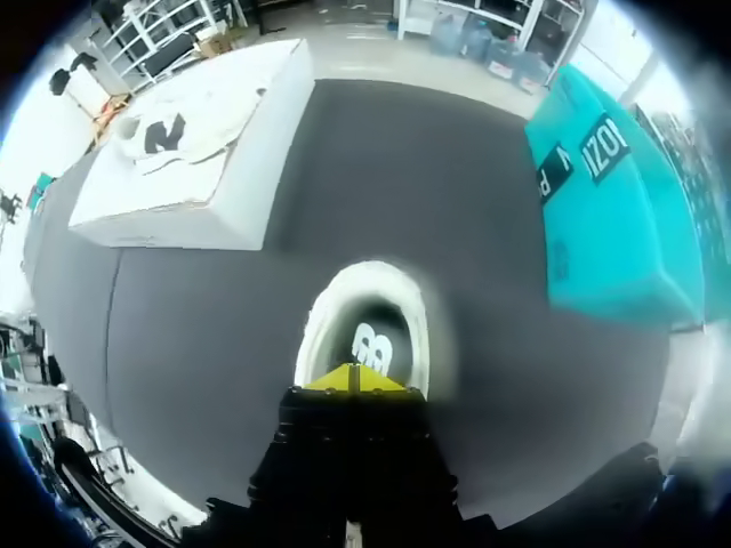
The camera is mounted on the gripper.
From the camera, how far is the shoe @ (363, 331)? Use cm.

14.8

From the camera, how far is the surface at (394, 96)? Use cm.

27.7

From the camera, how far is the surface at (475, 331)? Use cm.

21.0

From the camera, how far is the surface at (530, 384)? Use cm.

19.4

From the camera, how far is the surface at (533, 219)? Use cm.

23.0

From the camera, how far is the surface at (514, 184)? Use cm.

24.0

